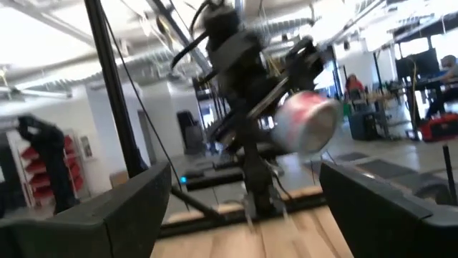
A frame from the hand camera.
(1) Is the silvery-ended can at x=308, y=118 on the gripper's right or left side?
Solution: Compared with the jaws, the silvery-ended can at x=308, y=118 is off to the right.
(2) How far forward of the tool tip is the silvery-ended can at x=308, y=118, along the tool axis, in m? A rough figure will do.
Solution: Only counting the approach direction, the silvery-ended can at x=308, y=118 is forward of the fingertip plane by 0.12m.
